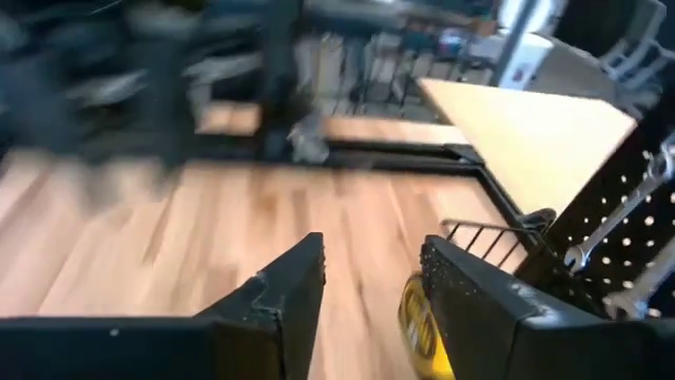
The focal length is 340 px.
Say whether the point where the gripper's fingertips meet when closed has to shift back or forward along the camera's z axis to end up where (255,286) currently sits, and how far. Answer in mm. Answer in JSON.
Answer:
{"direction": "back", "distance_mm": 39}

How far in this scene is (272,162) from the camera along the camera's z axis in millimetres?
546

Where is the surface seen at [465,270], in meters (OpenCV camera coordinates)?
(0.028, 0.018, 0.077)

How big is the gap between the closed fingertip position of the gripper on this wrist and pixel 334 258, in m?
0.323

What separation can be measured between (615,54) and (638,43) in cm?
19.0

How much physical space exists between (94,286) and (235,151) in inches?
10.21

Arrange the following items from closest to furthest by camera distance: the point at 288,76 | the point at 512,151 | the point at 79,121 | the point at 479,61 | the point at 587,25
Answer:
the point at 79,121 → the point at 288,76 → the point at 512,151 → the point at 479,61 → the point at 587,25

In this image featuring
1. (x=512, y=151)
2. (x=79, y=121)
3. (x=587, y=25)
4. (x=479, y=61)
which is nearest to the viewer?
(x=79, y=121)

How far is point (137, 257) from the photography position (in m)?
0.376

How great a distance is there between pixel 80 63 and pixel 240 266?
0.265 metres

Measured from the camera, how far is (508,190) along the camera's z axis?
24.80 inches

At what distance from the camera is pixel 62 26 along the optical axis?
17.0 cm

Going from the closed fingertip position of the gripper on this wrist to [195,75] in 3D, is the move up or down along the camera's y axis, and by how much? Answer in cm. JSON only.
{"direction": "up", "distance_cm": 8.6}

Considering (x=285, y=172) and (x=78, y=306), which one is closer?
(x=78, y=306)

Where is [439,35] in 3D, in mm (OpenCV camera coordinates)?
(771, -1231, 2668)

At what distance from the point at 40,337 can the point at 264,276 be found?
43 mm

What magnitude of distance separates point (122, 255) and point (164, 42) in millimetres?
287

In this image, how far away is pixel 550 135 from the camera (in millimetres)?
867

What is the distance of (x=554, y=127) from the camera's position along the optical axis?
0.916 m

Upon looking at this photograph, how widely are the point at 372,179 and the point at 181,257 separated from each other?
308 millimetres

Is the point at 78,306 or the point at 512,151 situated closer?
the point at 78,306

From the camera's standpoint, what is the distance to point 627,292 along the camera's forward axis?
28.7 centimetres

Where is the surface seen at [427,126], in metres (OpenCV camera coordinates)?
(0.190, -0.145, 0.750)

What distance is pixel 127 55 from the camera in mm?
182

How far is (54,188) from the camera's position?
1.403ft

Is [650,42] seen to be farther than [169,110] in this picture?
Yes

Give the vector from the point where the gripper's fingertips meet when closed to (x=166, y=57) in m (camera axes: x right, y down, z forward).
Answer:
(-0.103, -0.090, 0.070)
